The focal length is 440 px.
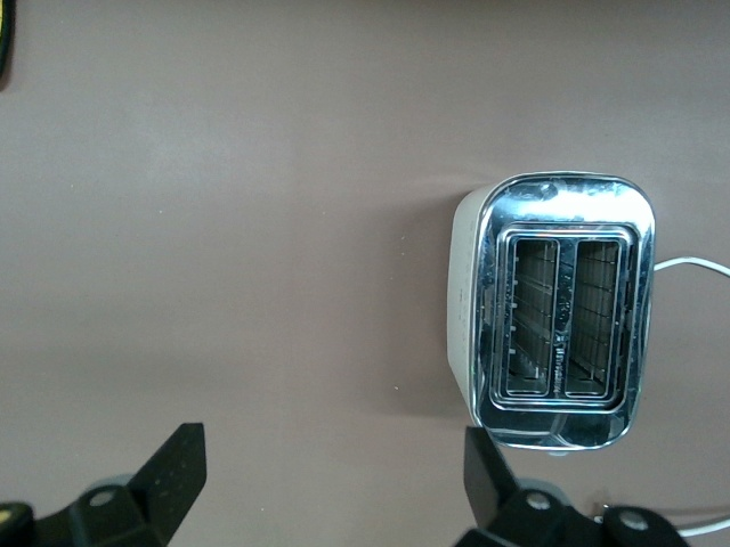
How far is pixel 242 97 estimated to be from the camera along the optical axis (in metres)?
0.547

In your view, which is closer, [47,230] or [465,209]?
[465,209]

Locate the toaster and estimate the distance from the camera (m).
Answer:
(553, 313), 0.398 m

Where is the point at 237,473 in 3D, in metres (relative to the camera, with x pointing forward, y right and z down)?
(0.606, -0.180, 0.274)

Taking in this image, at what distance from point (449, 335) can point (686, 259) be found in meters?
0.310

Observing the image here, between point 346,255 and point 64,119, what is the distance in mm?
401

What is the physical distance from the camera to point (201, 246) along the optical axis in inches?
22.49

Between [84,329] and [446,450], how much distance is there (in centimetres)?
51.3

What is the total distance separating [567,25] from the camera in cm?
52.1

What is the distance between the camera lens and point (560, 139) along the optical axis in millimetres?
537

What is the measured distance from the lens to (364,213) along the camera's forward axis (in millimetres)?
558

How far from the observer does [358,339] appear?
0.576m

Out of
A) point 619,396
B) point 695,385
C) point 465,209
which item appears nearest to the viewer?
point 619,396

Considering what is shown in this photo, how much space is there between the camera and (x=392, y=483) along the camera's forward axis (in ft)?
1.962

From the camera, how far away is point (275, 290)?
1.883 ft

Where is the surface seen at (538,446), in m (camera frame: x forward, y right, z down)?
(0.396, 0.154, 0.154)

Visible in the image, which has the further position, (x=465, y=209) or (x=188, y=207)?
(x=188, y=207)

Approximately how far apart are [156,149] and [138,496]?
53.9cm
